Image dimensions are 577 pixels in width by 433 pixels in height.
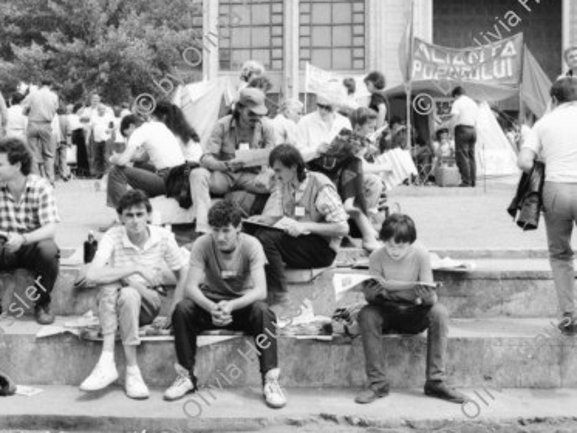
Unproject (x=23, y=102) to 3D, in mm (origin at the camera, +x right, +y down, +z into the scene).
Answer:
(-4074, -1751, 16328)

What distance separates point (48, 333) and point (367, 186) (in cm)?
371

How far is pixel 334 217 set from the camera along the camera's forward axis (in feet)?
26.2

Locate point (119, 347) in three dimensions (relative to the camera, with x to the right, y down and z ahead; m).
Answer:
(-1.11, 0.86, 7.04)

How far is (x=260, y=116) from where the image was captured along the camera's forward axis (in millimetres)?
9307

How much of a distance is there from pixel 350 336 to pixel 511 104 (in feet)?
119

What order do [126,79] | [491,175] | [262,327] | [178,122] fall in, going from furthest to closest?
[126,79], [491,175], [178,122], [262,327]

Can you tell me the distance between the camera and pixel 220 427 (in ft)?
21.1

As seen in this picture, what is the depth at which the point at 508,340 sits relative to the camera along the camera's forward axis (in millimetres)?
7147

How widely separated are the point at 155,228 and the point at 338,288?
4.61ft

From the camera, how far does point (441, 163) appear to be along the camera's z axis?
2024cm

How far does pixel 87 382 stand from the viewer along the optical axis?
6777mm

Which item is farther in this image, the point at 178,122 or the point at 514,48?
the point at 514,48

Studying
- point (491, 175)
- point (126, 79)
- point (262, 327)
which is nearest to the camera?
point (262, 327)

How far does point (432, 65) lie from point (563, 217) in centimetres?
1419

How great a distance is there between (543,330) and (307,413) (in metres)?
1.96

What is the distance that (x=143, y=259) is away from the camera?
7.38m

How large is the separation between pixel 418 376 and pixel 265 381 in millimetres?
1064

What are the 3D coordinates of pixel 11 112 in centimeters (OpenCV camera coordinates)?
(-419, -158, 1603)

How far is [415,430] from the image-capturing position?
6406mm

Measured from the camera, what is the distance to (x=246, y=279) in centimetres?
720

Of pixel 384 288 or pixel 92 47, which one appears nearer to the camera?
pixel 384 288

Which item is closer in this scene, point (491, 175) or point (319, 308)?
point (319, 308)
